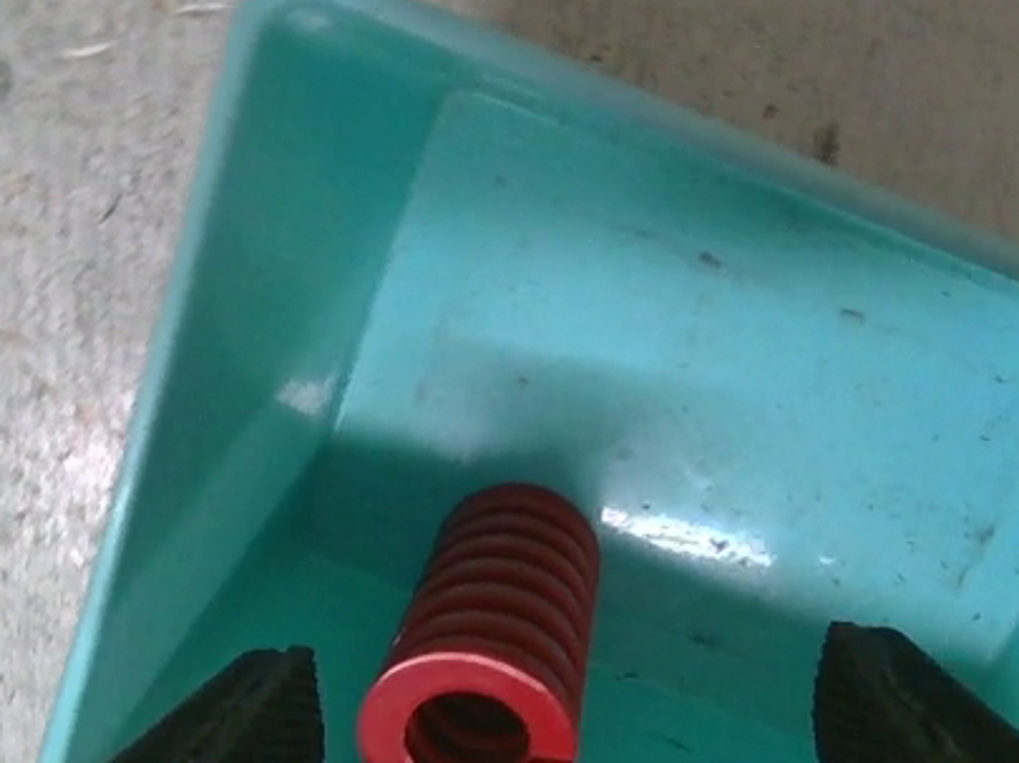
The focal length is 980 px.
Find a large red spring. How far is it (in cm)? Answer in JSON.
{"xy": [474, 703], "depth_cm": 13.8}
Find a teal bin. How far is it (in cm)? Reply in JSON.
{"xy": [474, 268], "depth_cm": 16.3}
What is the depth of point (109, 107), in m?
0.161
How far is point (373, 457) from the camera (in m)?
0.173
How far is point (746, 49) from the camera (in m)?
0.151
